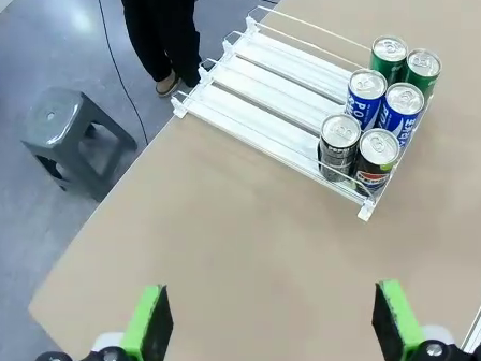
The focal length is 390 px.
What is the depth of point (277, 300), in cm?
52.5
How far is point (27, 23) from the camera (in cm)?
223.3
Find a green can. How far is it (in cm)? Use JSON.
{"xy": [390, 48], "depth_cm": 52.0}
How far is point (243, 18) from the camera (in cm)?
201.9
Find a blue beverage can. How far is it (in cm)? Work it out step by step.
Location: (368, 83)
Endpoints: (348, 93), (380, 104)
Apparent size = √((380 − 348)² + (104 − 93)²) = 34 px
Actual size ≈ 4.5 cm
Distance from the camera = focal length × actual size / apparent size = 390 × 4.5 / 34 = 51.6 cm
